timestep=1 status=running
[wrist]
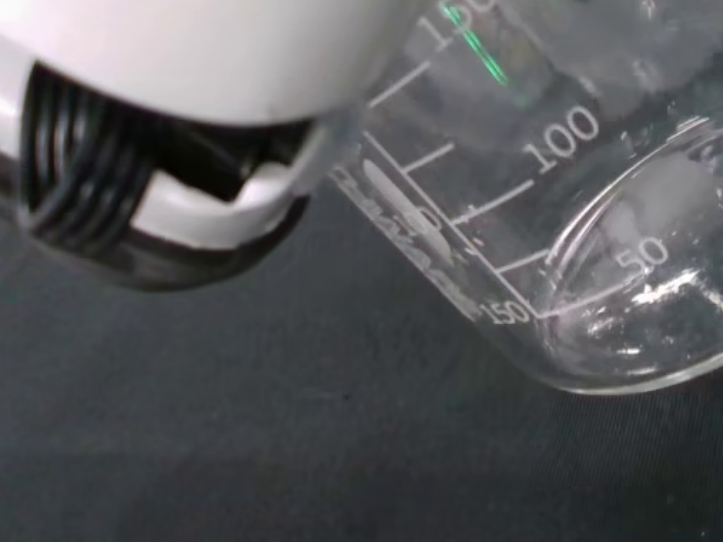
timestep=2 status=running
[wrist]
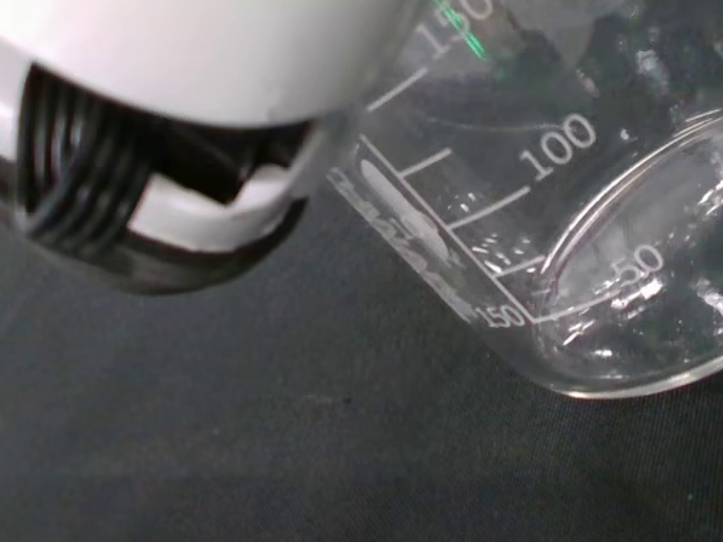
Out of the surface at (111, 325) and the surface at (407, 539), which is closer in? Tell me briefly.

The surface at (407, 539) is nearer the lens.

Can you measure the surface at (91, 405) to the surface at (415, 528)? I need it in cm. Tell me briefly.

That's roughly 14.4cm.

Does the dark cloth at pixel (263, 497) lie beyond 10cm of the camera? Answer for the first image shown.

Yes

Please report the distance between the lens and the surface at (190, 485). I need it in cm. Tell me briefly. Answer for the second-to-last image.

Estimated at 21.9cm.

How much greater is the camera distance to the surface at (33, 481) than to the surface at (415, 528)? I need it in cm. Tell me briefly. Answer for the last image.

That's about 10.1cm.

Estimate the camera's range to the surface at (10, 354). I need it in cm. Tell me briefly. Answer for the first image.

It's roughly 31.8cm from the lens.

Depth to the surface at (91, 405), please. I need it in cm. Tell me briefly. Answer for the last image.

The depth is 27.1cm.

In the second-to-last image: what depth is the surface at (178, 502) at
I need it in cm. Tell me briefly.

Close to 21.7cm.

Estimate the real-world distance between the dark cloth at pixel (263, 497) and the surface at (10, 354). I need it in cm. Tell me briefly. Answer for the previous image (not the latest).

Somewhere around 15.7cm.

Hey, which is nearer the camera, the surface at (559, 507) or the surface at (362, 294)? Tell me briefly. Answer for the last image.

The surface at (559, 507) is nearer the lens.

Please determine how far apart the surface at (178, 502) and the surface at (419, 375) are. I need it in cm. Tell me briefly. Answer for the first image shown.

About 7.0cm apart.

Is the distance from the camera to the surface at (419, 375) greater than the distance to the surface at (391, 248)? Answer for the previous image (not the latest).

No

